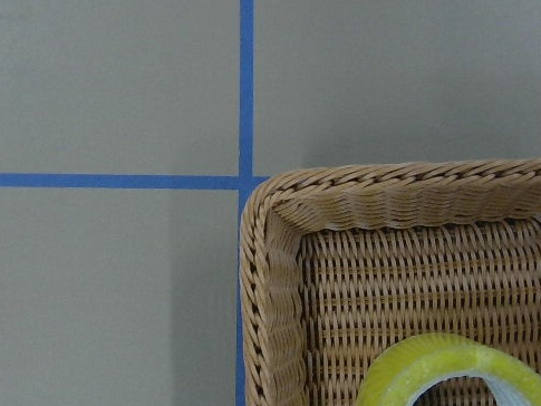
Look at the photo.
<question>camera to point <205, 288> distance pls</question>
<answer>Roughly 35.9 centimeters.</answer>
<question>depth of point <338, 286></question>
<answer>Roughly 35.0 centimeters.</answer>
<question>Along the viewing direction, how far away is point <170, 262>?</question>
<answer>Roughly 36.1 centimeters.</answer>
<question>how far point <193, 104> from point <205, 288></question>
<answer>Roughly 13.3 centimeters.</answer>
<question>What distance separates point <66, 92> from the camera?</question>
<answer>Roughly 37.7 centimeters.</answer>
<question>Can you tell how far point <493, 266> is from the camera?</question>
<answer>Roughly 35.0 centimeters.</answer>
